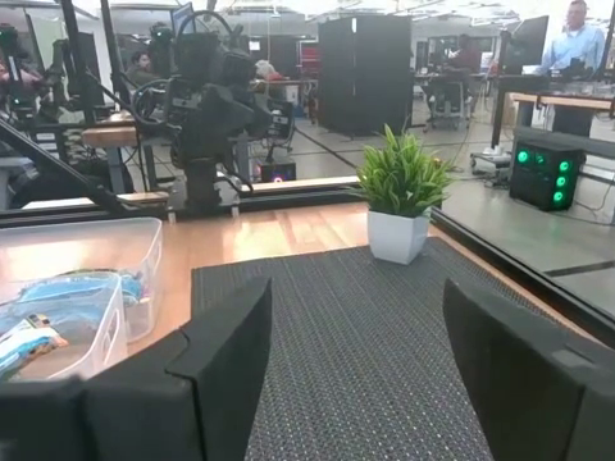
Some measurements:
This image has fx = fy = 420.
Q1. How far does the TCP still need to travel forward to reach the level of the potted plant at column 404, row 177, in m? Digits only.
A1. 0.401

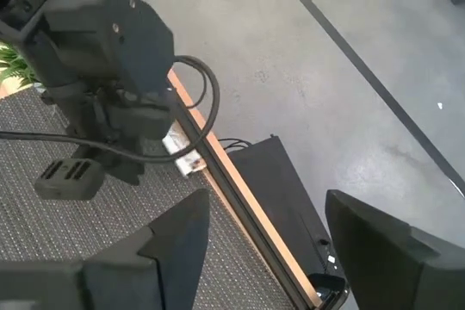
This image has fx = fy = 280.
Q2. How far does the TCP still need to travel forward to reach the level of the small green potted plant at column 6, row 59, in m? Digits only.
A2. 0.241

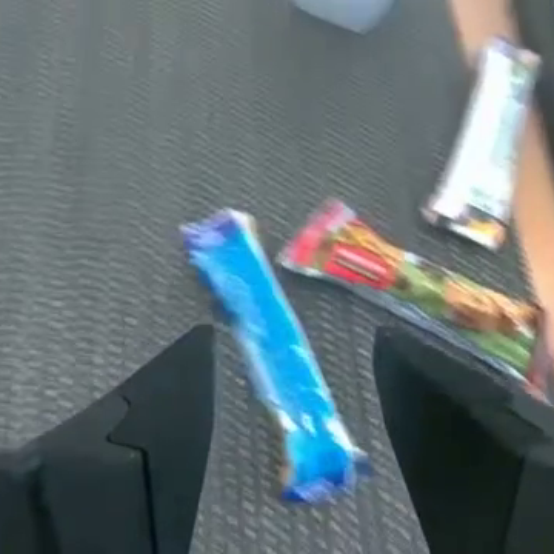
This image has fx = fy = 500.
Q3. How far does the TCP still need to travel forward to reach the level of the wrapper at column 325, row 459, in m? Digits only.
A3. 0.068

